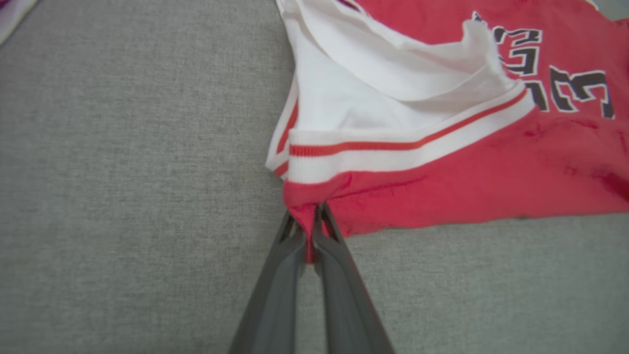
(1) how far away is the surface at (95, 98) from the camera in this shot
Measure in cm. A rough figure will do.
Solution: Close to 11 centimetres.
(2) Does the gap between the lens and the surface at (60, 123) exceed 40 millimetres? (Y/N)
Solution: Y.
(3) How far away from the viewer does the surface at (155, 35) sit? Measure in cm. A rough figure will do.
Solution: Its depth is about 12 centimetres.
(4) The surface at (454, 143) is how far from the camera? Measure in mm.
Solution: It's roughly 130 millimetres from the lens.
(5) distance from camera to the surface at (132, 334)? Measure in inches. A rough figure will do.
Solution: 4 inches.
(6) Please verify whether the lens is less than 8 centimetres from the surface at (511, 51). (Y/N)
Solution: N.
